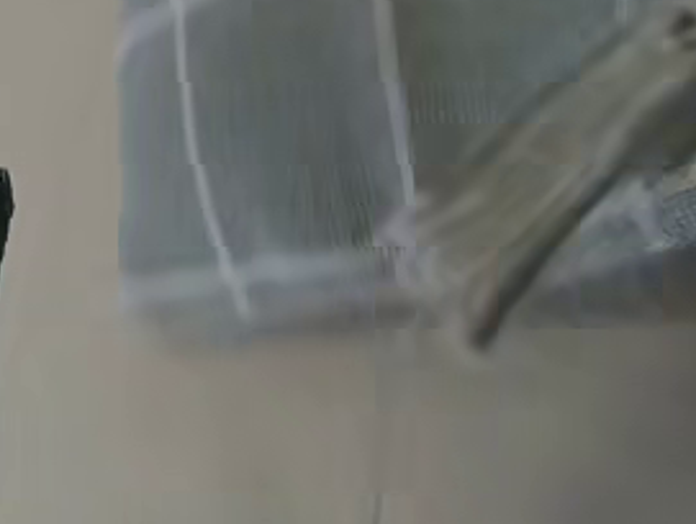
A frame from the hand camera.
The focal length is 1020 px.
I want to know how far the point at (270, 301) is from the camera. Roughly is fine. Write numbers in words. Fourteen centimetres.
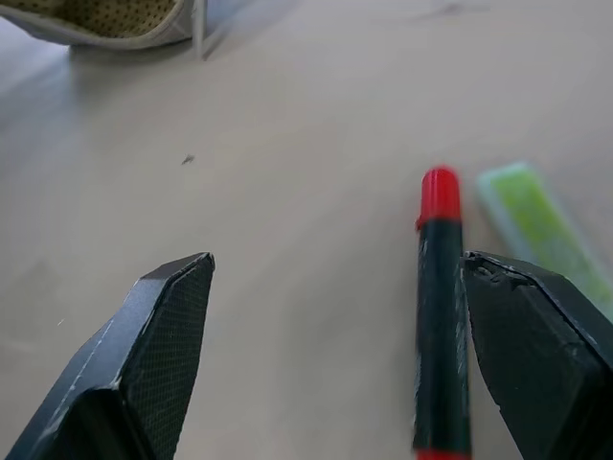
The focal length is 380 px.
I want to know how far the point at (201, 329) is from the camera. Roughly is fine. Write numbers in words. Nine centimetres.
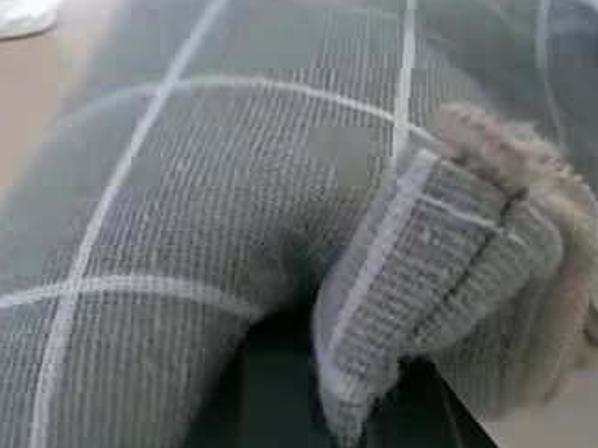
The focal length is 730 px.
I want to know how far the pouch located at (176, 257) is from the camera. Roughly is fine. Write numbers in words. Eight centimetres.
